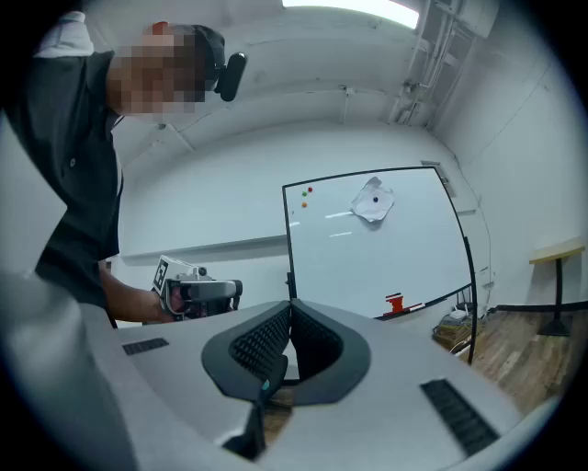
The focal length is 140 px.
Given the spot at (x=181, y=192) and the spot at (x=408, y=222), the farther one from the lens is the spot at (x=181, y=192).
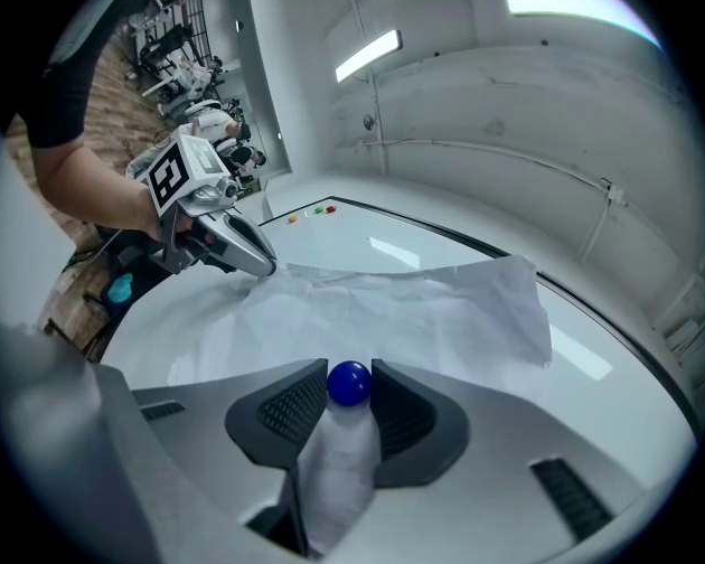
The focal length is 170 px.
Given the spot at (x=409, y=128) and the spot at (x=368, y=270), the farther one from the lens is the spot at (x=409, y=128).
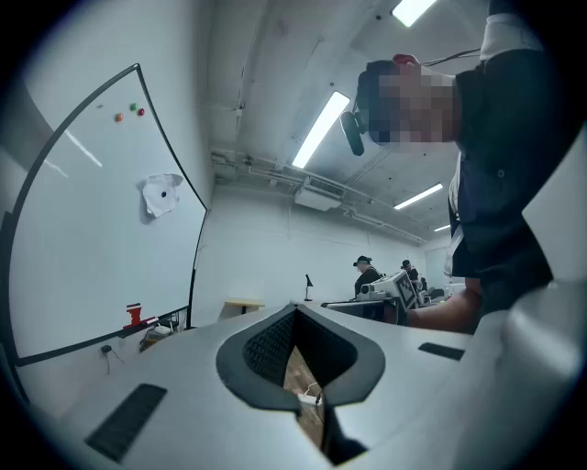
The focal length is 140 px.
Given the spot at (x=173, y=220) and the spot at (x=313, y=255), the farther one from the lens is the spot at (x=313, y=255).
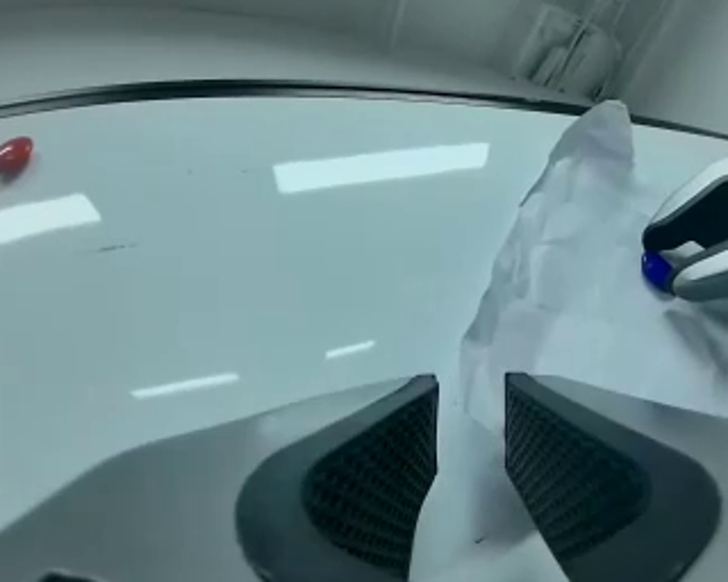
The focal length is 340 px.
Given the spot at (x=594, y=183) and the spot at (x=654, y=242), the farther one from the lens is the spot at (x=594, y=183).
